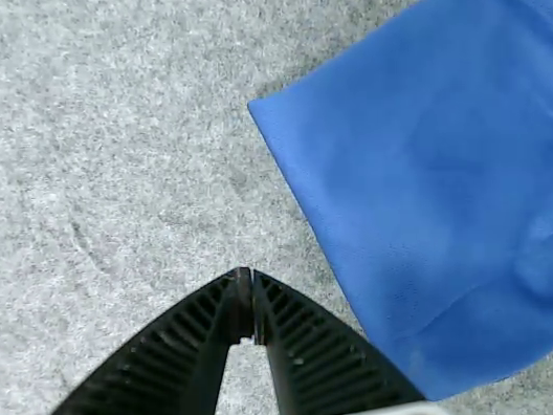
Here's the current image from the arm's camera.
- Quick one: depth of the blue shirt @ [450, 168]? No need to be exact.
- About 0.20 metres.
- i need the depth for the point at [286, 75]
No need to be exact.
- The camera is 0.20 metres from the point at [286, 75].
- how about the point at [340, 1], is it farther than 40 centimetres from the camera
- No.
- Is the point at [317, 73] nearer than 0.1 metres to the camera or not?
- No.
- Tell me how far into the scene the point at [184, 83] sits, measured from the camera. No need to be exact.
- 0.20 metres from the camera.
